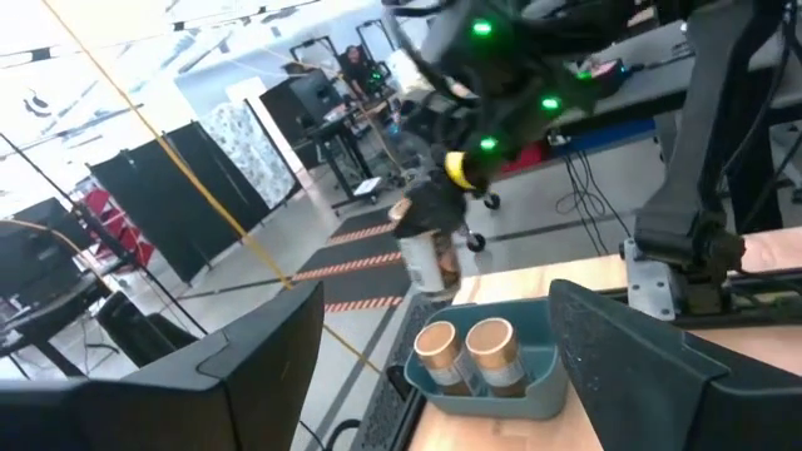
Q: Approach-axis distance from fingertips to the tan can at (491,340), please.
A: That'd be 31.3 centimeters.
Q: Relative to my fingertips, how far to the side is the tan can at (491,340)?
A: For the tan can at (491,340): 9.3 centimeters right.
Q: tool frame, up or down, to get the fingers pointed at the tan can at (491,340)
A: Move the gripper down.
